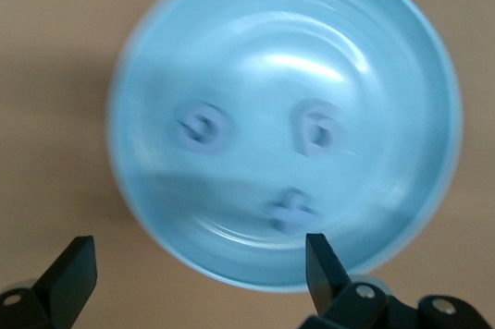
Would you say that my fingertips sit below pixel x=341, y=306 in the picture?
No.

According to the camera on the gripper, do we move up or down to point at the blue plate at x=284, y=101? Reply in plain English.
To face the blue plate at x=284, y=101 head-on, the arm should shift in its camera frame up.

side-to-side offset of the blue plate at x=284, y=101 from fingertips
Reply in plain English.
The TCP must translate sideways to align with the blue plate at x=284, y=101, by 4.8 cm right.

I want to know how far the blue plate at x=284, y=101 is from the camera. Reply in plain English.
Relative to the camera, the blue plate at x=284, y=101 sits at a depth of 21.9 cm.

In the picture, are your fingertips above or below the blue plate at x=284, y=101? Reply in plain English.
In the picture, the fingertips are below the blue plate at x=284, y=101.

